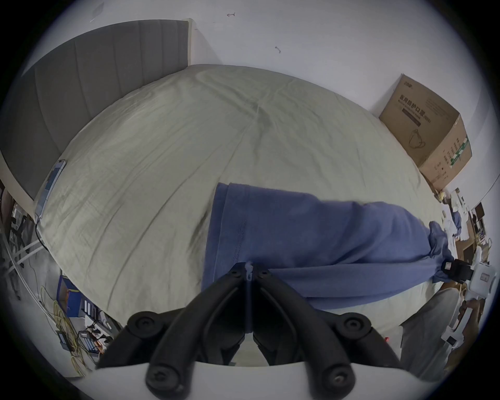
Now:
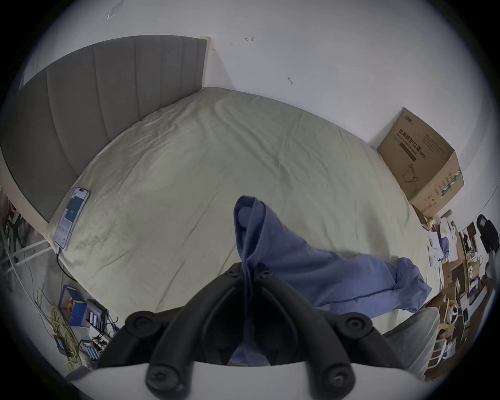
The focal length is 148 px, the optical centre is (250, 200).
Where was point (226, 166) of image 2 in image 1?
[194, 112]
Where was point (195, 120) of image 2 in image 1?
[173, 86]
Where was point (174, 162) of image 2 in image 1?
[143, 117]
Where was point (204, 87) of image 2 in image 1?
[191, 65]
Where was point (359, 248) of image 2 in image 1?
[368, 196]
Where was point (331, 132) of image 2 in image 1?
[326, 94]
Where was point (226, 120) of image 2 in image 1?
[205, 82]
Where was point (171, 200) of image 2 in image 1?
[129, 147]
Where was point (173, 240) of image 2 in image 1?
[120, 181]
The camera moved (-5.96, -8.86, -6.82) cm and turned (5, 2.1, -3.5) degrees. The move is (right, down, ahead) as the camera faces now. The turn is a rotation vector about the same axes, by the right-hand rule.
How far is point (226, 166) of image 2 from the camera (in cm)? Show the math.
Match in image 1: (194, 112)
Lens distortion: too large to triangulate
Depth by eye ≈ 34.4 cm
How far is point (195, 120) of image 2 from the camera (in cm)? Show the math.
Match in image 1: (173, 86)
Lens distortion: too large to triangulate
Depth by eye ≈ 45.4 cm
